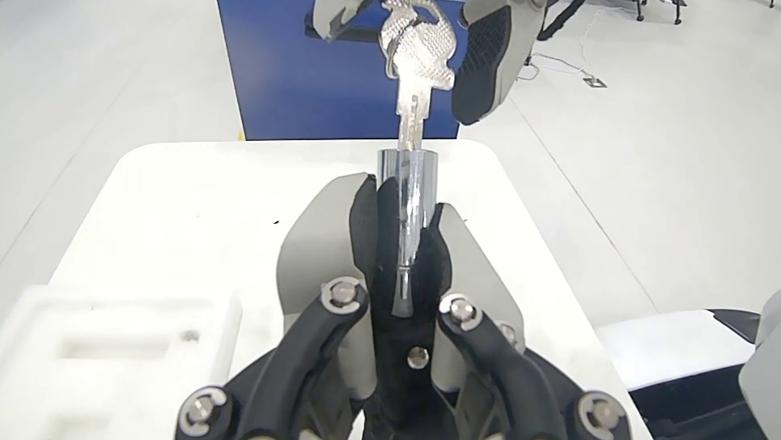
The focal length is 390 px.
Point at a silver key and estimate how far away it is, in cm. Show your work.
Pixel: (417, 45)
Edges: (387, 70), (452, 70)
Span in the image = 452 - 387 = 65 px
Actual span ≈ 2.2 cm
Depth = focal length · actual span / span in the image = 390 · 2.2 / 65 = 13.2 cm
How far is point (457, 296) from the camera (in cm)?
8.8
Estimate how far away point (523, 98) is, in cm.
222.3
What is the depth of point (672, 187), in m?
1.744
